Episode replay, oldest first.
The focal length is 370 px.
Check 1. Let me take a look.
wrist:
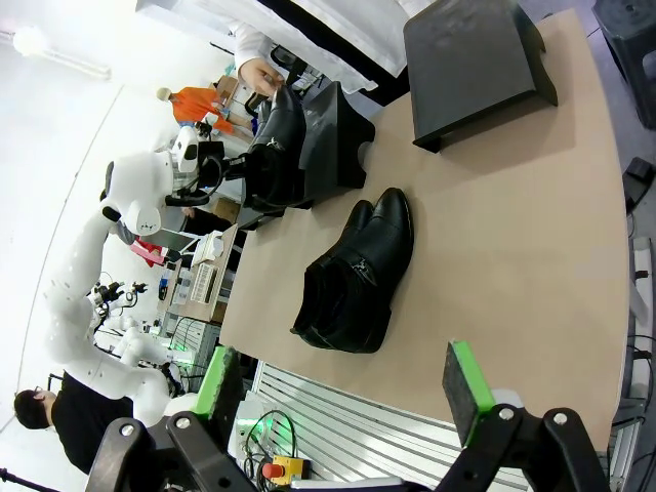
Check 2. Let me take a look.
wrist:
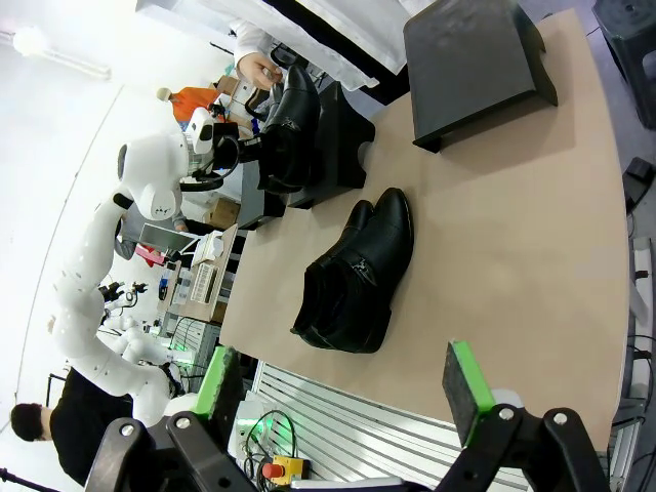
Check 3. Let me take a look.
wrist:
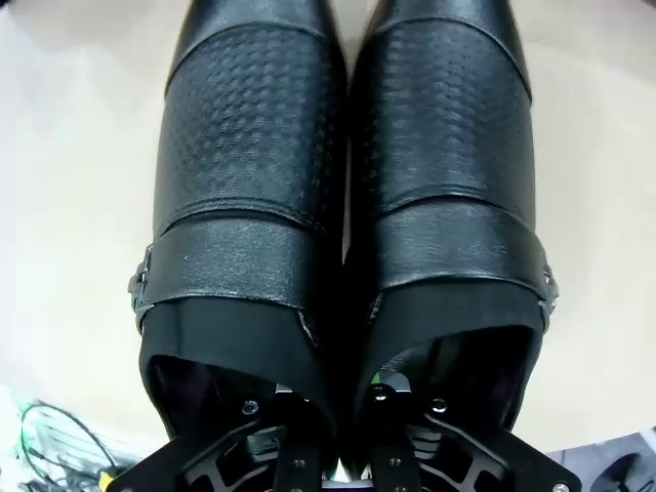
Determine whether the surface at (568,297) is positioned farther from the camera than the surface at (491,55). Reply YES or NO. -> YES.
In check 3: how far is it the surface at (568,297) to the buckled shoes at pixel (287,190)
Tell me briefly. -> 0.23 meters
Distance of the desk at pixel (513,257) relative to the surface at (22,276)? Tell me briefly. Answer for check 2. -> Estimated: 5.28 meters.
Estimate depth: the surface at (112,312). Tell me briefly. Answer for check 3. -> 0.25 meters, roughly.
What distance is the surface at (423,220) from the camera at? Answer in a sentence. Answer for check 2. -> I'd say 0.56 meters.
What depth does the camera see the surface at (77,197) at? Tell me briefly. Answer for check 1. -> 4.25 meters from the camera.
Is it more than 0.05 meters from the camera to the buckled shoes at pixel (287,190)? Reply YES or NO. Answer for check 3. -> YES.
